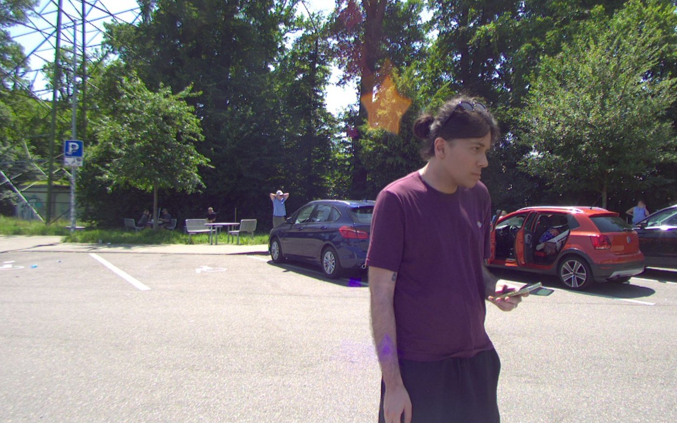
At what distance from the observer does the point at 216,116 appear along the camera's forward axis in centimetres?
2644

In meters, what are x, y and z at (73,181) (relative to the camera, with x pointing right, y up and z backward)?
(-17.31, 1.91, -30.38)

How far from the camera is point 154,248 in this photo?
583 inches

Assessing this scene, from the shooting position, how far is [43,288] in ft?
26.3

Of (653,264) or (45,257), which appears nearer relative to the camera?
(653,264)

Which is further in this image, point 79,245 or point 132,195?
point 132,195

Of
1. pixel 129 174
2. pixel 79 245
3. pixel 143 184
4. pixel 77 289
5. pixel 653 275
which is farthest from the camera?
pixel 143 184

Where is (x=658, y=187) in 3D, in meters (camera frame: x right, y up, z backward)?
(14.09, 1.02, -19.82)

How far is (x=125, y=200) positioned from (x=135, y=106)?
13.5 meters

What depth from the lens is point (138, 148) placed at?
1841 centimetres

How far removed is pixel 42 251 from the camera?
557 inches

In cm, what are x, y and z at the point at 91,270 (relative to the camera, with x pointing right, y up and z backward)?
(-540, -123, -1021)

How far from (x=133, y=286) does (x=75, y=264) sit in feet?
13.6

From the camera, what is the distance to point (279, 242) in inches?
448

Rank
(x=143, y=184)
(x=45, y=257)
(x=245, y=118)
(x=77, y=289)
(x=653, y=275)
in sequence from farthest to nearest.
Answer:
(x=245, y=118) → (x=143, y=184) → (x=45, y=257) → (x=653, y=275) → (x=77, y=289)

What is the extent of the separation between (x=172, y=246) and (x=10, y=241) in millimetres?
6427

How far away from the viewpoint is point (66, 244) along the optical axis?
16.2 meters

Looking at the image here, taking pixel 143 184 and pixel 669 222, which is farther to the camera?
pixel 143 184

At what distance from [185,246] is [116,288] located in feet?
25.3

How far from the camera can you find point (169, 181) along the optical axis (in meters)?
18.0

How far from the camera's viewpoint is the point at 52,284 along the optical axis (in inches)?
332

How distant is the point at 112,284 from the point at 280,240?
3915mm

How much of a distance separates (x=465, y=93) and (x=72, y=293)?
25.8 feet
